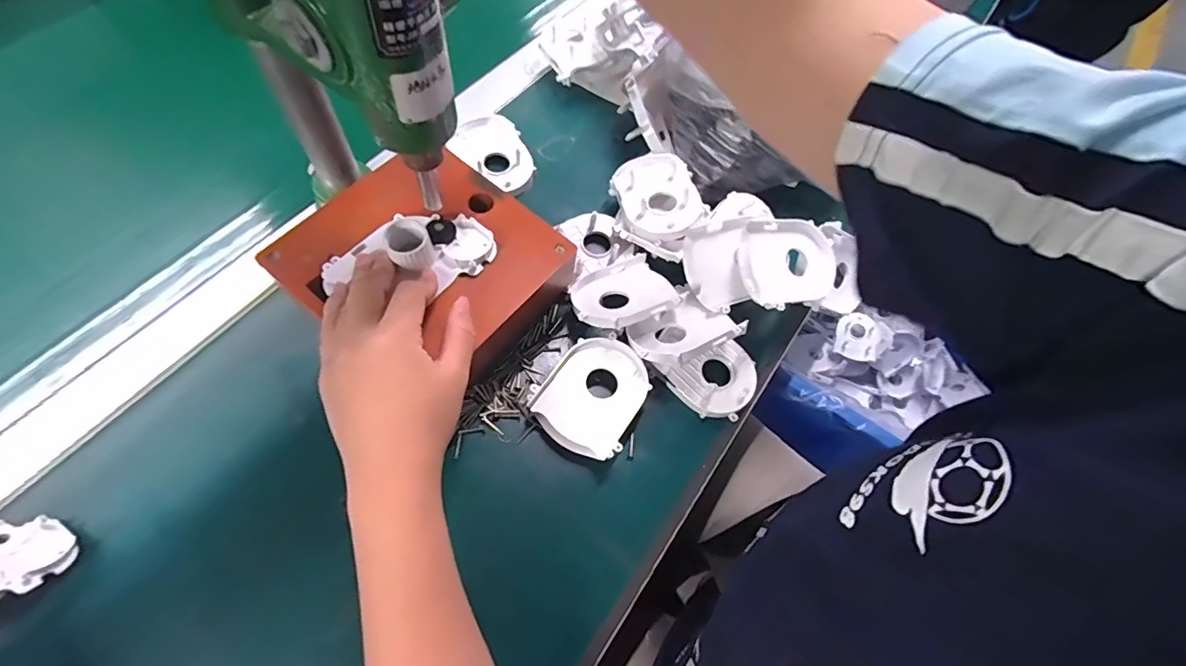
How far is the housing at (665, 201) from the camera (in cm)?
43.6
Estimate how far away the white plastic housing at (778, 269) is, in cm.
39.9
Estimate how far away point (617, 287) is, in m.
0.38
